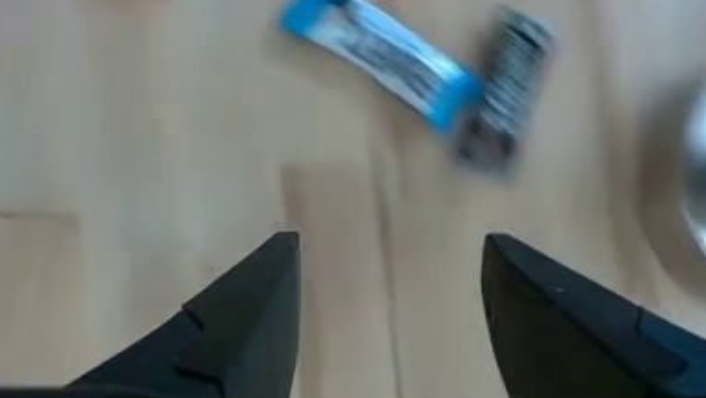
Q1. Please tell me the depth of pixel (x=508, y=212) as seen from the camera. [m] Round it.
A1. 0.29 m

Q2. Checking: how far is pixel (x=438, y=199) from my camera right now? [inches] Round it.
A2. 11 in

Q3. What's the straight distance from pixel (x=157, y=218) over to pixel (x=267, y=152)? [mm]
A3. 56 mm

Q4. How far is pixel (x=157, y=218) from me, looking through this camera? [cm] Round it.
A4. 26 cm

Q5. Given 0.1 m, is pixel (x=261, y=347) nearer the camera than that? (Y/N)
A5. Y

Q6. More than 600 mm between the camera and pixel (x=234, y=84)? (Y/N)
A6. N

